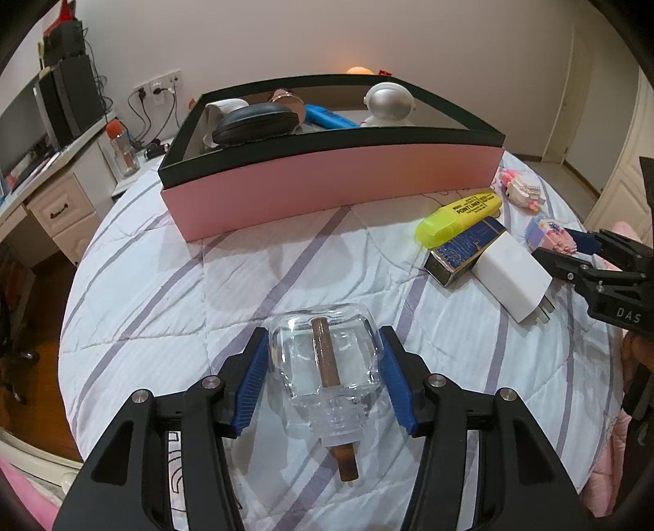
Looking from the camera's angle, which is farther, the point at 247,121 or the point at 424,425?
the point at 247,121

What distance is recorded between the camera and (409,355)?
9.1 cm

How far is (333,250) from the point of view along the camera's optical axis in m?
0.153

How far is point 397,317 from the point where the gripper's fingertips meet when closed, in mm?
42

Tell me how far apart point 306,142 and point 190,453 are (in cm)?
15.2

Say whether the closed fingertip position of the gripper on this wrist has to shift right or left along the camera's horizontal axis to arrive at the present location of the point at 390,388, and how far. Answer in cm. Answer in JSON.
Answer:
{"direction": "right", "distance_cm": 2.7}

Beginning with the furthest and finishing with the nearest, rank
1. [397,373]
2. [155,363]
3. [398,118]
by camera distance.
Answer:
[398,118] > [155,363] > [397,373]

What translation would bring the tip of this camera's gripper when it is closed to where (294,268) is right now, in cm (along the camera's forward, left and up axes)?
(1.4, 1.5, 3.5)

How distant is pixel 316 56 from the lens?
0.910 m

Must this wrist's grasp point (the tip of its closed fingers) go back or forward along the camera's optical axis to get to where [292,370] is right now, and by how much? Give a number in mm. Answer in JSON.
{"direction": "back", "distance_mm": 26}

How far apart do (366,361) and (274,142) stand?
0.124 metres

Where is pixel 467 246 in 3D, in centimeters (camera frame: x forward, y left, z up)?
(14.0, -9.3, 1.4)

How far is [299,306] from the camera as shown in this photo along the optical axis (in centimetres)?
12.9

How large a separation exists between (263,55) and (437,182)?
118.5 centimetres

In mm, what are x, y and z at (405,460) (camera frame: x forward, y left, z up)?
(81, -36, -82)

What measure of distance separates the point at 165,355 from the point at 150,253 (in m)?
0.083

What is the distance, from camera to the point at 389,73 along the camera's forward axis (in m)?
1.057

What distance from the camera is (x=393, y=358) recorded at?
3.54 inches

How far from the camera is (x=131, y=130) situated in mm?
837

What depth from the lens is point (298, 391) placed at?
9.8cm

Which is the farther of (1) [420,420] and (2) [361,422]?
(2) [361,422]

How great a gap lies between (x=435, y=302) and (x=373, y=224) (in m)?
0.067

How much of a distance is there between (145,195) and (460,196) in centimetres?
30.1

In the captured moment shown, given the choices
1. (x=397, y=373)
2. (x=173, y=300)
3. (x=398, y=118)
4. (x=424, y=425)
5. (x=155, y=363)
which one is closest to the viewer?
(x=424, y=425)

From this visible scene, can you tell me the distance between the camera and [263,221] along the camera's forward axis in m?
0.169

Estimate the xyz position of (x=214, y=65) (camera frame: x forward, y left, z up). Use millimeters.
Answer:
(796, 486, 930)

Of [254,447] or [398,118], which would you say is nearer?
[254,447]
